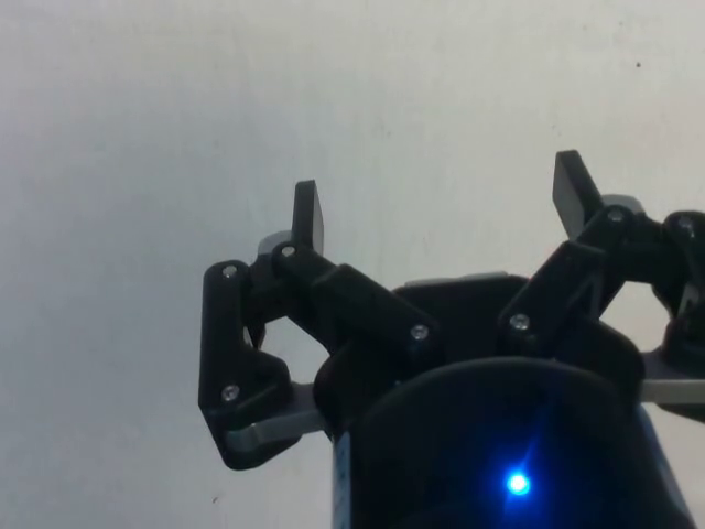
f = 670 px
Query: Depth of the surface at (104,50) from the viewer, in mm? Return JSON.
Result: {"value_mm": 391}
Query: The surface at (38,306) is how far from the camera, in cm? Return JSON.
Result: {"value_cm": 47.7}
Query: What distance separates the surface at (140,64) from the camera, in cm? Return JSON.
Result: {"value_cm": 39.8}
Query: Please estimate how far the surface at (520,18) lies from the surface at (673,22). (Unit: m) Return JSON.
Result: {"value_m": 0.100}
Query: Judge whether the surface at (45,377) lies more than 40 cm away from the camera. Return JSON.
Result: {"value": true}
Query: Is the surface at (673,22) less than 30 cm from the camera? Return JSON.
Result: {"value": false}
